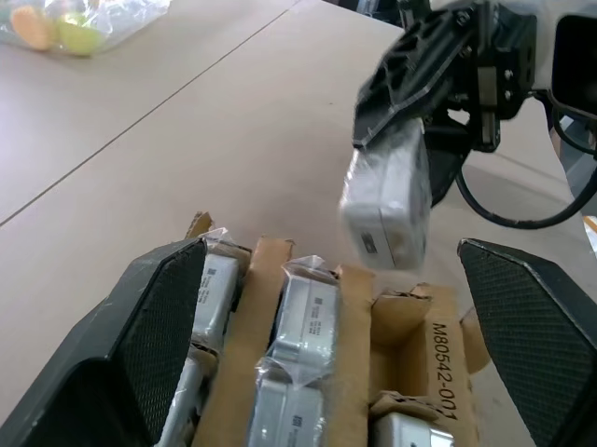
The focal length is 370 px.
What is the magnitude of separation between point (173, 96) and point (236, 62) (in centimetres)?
9.3

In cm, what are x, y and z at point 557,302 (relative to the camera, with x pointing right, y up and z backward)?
(4.6, -1.3, -6.4)

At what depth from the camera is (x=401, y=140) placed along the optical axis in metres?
0.123

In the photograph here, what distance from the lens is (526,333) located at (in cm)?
7.2

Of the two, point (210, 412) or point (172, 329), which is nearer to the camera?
point (172, 329)

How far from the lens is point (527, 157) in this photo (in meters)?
0.375

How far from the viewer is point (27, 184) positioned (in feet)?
0.712

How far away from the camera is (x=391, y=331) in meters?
0.179

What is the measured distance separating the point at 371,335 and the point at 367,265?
2.16 inches

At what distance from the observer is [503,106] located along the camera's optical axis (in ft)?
0.514

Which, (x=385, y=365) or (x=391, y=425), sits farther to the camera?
(x=385, y=365)

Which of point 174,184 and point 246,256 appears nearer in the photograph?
point 246,256

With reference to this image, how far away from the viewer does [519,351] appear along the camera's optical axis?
0.242 ft

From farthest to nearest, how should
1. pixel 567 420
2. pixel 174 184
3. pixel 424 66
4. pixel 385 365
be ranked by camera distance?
pixel 174 184, pixel 385 365, pixel 424 66, pixel 567 420

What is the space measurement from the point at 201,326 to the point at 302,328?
3.8cm

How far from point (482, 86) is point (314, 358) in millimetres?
131

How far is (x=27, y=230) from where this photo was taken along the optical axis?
197mm

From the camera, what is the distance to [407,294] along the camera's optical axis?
16.9cm

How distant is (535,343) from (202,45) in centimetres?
40.5

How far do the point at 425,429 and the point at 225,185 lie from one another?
0.185 metres

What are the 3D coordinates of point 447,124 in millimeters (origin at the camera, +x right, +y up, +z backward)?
(72, 50, -175)

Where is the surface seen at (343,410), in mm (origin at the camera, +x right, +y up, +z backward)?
(17, -69, -138)

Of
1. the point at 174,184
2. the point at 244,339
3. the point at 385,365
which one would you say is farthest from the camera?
the point at 174,184
